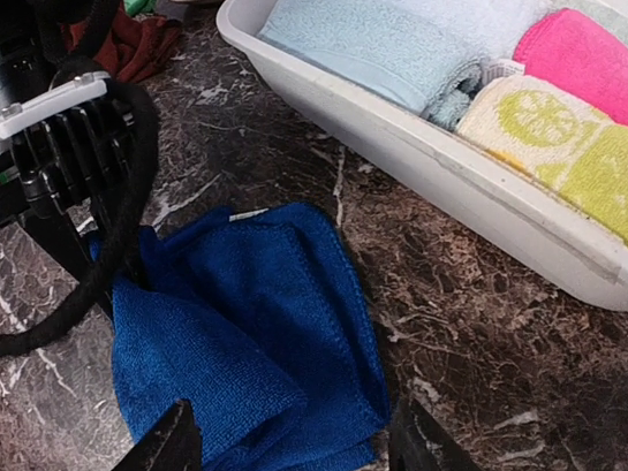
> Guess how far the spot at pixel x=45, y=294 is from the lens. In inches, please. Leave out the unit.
9.7
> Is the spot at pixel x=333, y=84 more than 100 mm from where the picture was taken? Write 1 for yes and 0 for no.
1
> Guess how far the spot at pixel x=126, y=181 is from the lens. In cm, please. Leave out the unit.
9.4
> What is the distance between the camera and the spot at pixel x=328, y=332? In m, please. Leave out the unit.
0.185
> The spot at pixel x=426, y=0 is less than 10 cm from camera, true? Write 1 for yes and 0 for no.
0
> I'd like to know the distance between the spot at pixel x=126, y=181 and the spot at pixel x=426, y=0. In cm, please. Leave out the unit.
23.1
